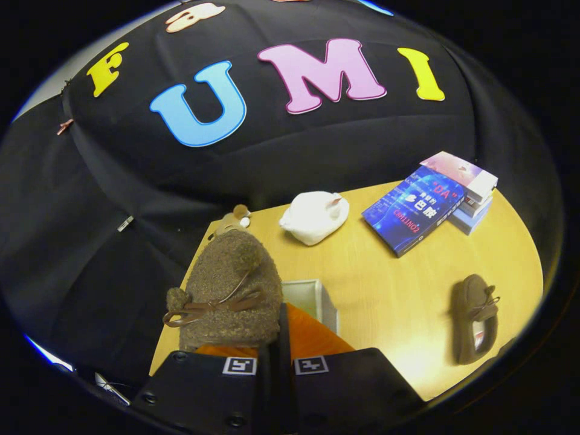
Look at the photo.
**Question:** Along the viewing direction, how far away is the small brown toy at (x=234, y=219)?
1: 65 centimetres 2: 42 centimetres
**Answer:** 1

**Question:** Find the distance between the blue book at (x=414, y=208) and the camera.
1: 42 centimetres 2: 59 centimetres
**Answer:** 1

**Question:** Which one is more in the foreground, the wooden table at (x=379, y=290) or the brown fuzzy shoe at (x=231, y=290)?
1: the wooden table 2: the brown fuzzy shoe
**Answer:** 2

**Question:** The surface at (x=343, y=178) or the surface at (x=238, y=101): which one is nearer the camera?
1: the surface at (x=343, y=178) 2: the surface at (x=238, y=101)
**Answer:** 2

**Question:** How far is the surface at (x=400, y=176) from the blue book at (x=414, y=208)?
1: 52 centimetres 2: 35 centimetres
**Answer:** 2

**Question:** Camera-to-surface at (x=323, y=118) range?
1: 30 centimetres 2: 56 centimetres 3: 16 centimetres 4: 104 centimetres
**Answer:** 2

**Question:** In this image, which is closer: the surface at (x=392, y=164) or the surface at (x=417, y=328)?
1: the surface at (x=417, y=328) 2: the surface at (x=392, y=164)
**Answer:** 1

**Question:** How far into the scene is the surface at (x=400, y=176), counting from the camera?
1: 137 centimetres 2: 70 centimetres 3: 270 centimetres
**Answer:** 2

